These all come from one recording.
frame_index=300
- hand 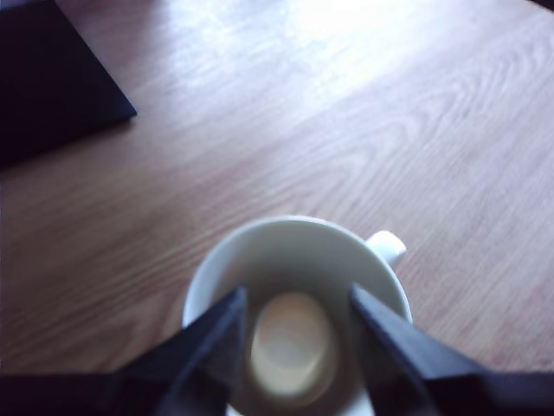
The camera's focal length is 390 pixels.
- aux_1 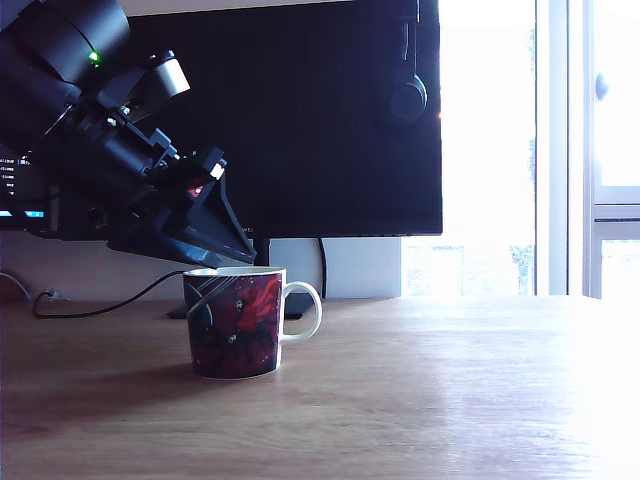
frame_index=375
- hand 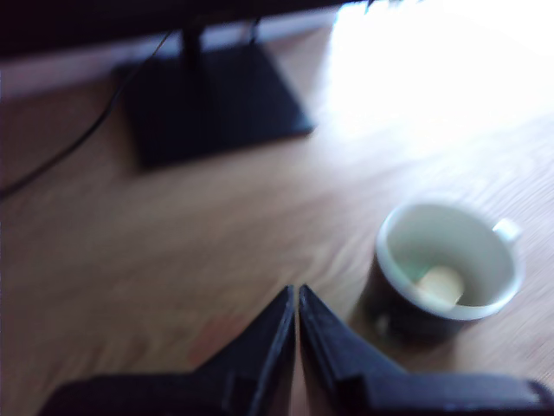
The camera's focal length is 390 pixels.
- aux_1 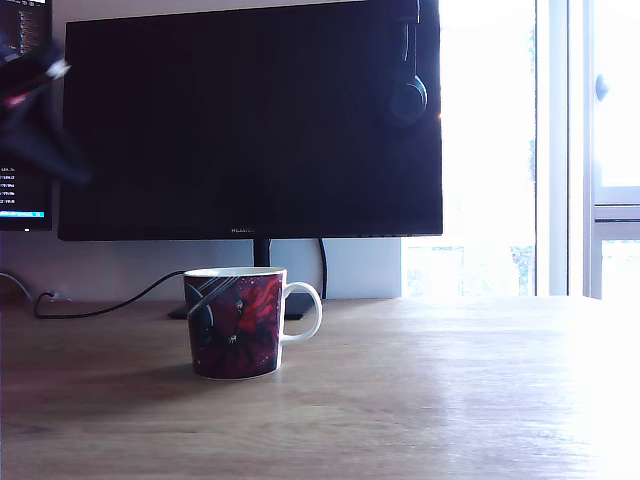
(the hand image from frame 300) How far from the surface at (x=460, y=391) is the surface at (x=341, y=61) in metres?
0.328
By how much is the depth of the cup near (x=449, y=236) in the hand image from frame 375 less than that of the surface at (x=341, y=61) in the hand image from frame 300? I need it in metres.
0.075
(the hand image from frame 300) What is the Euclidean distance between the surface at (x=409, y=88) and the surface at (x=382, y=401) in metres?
0.288
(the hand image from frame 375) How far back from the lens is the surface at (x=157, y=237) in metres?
0.320
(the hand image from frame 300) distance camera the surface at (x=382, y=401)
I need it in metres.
0.103
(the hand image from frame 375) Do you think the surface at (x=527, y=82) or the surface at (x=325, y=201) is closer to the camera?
surface at (x=325, y=201)
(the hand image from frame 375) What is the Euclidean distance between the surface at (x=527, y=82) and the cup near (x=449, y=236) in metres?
0.318
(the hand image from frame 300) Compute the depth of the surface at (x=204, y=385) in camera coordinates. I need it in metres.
0.095
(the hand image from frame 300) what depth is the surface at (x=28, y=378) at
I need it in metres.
0.059
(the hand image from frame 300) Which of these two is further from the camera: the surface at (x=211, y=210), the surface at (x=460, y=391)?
surface at (x=211, y=210)
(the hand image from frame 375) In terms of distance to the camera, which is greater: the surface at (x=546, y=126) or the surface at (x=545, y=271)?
surface at (x=546, y=126)
